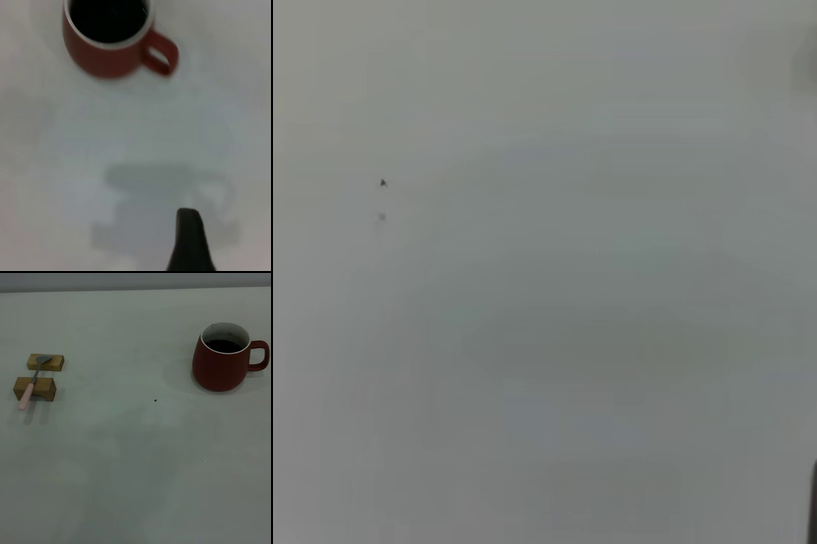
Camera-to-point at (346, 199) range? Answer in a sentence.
From where the picture was taken, the point at (346, 199) is about 0.553 meters away.
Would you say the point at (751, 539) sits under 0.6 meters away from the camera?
Yes.
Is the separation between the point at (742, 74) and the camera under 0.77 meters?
Yes.
